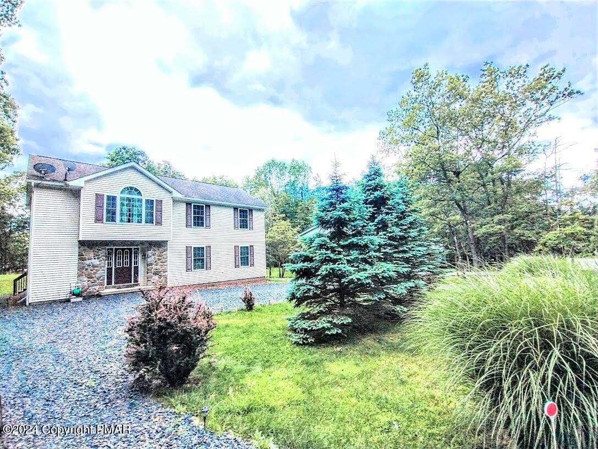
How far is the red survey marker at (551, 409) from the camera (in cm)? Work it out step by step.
Edges: (551, 400), (551, 418)
Actual span across the view ≈ 12.6 cm
Span in pixels = 418 − 400 = 18 px
Focal length ≈ 260 px
Depth = focal length × actual span ÷ span in pixels = 260 × 12.6 ÷ 18 = 182.0 cm
